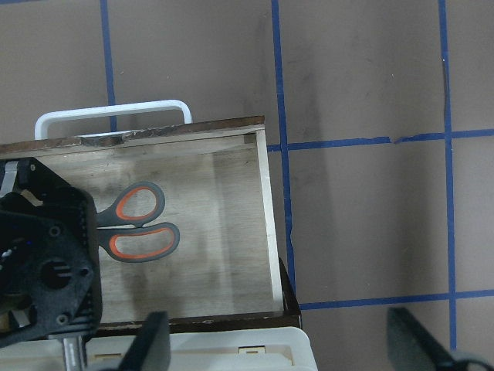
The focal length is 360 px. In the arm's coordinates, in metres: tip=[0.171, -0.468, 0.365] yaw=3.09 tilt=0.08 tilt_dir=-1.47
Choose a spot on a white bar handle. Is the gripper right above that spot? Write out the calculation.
White bar handle: at (43, 123)
Spot straight below the gripper: (263, 238)
Gap right in the image ≈ -0.238 m
Gap up in the image ≈ 0.127 m
Image right, in the arm's axes = (cos(yaw), sin(yaw)) = (cos(3.09), sin(3.09)) = (-0.999, 0.052)
Image up, in the arm's axes = (-sin(yaw), cos(yaw)) = (-0.052, -0.999)
Move = gap right × image right + gap up × image up = -0.238 × (-0.999, 0.052) + 0.127 × (-0.052, -0.999) = (0.231, -0.139) m
Goal = tip + move = (0.171, -0.468) + (0.231, -0.139) = (0.402, -0.607) m
Length of the move = √(0.231² + (-0.139)²) = 0.270 m
Lined up (within 0.02 m)? 0.270 ≥ 0.02, so no
